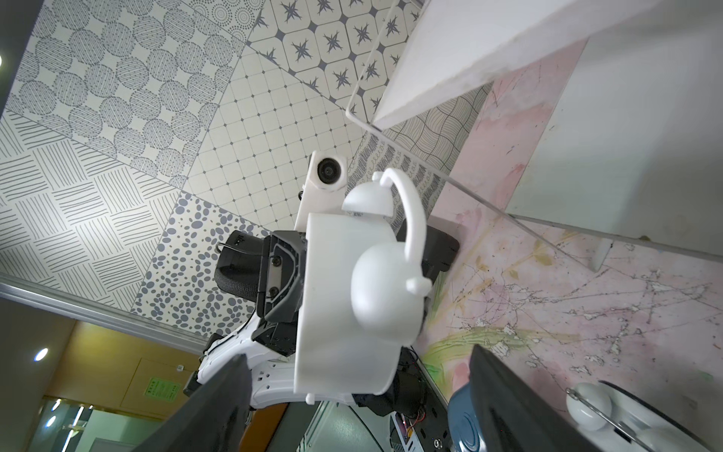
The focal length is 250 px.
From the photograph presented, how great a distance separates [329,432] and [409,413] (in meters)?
0.388

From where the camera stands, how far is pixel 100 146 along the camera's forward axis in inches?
21.61

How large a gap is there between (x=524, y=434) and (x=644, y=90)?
26.8cm

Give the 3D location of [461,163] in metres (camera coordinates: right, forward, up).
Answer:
(0.275, 0.673, 0.144)

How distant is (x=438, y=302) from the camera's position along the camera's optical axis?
1.776ft

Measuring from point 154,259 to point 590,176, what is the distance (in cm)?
81.1

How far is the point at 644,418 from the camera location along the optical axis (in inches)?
7.37

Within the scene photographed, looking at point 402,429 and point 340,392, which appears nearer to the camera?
point 340,392

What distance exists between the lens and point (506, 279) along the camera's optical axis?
423 mm

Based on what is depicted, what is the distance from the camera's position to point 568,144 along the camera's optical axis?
238 mm

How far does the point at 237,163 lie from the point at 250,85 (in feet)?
0.570

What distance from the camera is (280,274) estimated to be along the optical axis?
202mm

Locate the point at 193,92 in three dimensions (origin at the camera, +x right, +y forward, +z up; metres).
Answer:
(-0.371, 0.570, 0.272)

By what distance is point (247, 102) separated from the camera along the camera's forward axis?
0.600 metres

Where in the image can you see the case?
(344, 313)

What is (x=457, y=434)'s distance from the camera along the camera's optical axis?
0.261 meters

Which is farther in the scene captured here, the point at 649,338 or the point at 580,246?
the point at 580,246

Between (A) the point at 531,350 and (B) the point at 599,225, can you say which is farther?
(A) the point at 531,350
